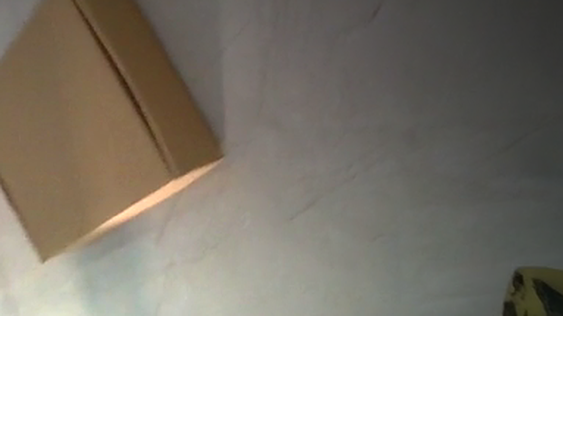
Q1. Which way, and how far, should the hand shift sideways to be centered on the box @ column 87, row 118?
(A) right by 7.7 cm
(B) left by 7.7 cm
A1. B

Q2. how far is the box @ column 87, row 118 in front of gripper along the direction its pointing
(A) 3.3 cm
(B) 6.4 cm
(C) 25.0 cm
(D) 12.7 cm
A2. C

